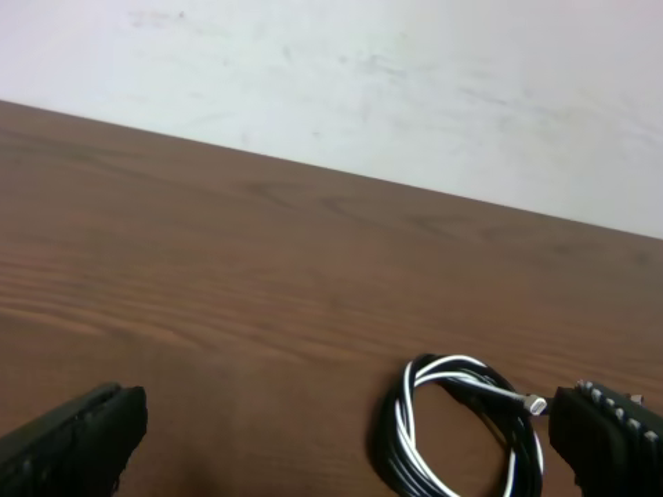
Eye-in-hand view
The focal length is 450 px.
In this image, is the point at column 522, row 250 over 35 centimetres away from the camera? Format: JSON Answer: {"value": true}
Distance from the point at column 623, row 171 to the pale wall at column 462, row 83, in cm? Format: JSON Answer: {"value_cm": 27.6}
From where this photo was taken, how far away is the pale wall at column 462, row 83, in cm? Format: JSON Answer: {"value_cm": 53.7}
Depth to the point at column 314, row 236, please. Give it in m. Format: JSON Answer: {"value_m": 0.453}
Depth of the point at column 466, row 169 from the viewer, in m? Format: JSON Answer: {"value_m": 0.597}
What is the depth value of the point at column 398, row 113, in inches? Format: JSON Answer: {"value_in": 21.8}
